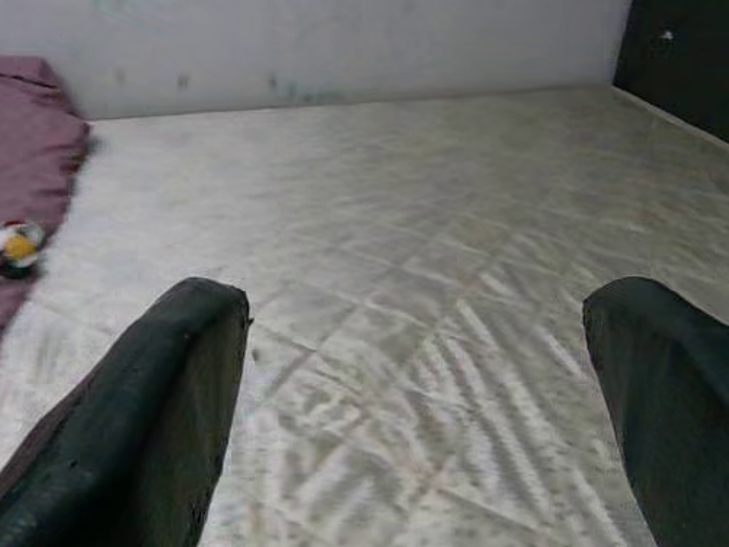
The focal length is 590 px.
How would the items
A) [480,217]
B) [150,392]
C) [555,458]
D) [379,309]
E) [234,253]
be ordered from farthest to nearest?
[480,217] > [234,253] > [379,309] > [555,458] > [150,392]

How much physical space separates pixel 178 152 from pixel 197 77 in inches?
9.38

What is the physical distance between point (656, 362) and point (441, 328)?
0.60m

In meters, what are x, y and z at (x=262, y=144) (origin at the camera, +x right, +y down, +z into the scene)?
(-0.188, -0.238, 1.092)

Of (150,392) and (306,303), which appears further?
(306,303)

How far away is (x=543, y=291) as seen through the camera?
737mm

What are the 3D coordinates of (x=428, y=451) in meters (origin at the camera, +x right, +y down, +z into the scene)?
(0.058, 0.160, 0.535)

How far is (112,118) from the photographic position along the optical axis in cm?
119.6

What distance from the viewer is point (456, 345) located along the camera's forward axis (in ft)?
2.14

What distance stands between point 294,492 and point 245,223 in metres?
0.46

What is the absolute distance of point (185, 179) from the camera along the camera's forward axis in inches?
38.40

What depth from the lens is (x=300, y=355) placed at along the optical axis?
2.084 ft

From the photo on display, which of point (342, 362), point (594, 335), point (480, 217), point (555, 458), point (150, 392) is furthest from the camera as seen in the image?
point (480, 217)

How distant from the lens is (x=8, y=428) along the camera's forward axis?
55.6 centimetres

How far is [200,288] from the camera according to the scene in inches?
3.61

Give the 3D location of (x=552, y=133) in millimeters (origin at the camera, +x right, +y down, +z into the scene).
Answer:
(373, -279, 1165)

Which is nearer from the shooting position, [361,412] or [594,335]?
[594,335]

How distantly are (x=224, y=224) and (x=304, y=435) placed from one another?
0.41m

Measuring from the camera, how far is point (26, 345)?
0.65 metres

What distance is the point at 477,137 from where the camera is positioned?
1144 mm

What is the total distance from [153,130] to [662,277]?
36.44 inches

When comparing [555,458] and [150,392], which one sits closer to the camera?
[150,392]

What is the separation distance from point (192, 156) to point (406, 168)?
1.239 ft
